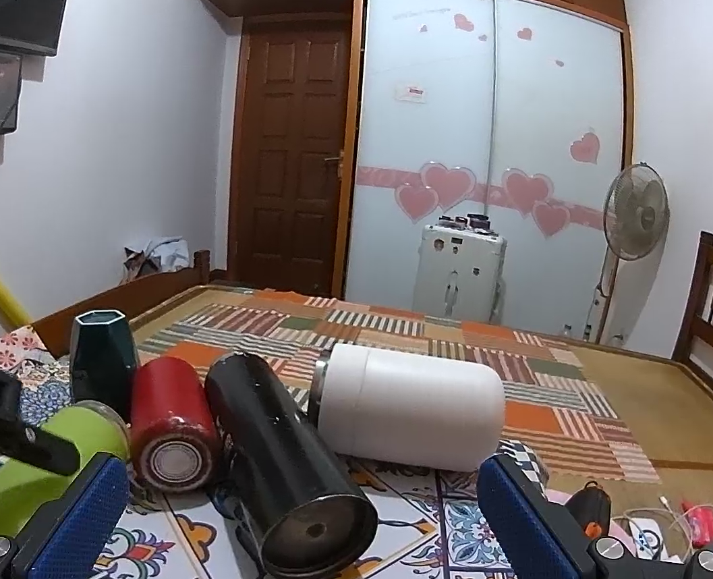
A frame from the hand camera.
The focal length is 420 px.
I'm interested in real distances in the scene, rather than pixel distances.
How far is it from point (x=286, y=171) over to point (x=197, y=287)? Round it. Roughly 1.55 meters.
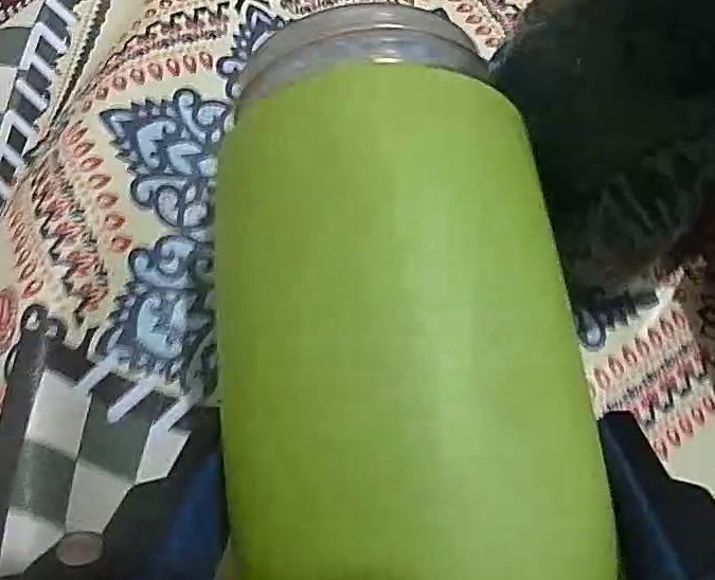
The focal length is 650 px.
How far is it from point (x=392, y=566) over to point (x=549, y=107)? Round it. Roughly 0.09 meters.
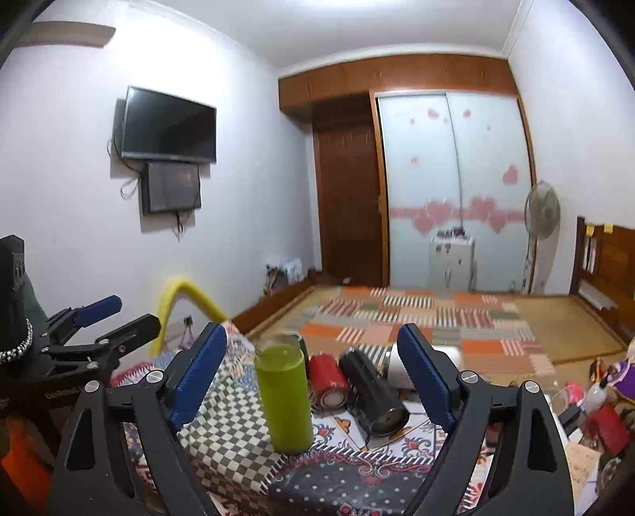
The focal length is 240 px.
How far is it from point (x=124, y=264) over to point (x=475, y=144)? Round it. Roughly 2.70 meters.
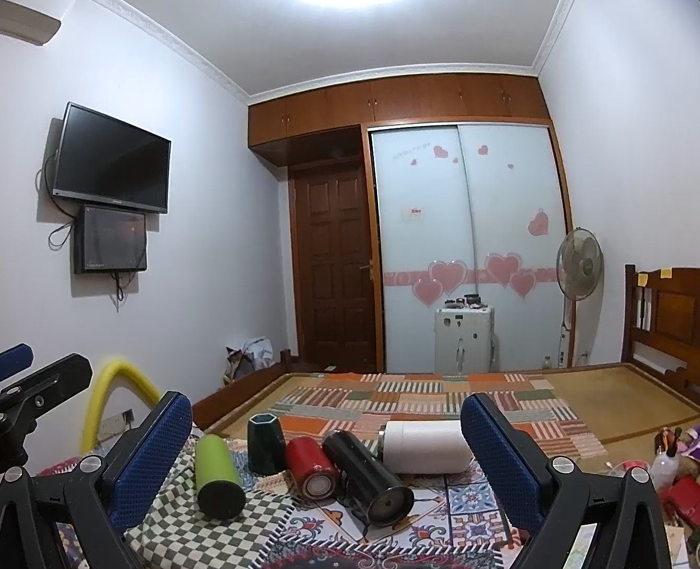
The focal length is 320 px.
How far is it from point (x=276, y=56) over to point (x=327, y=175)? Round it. Roughly 1.32 meters.
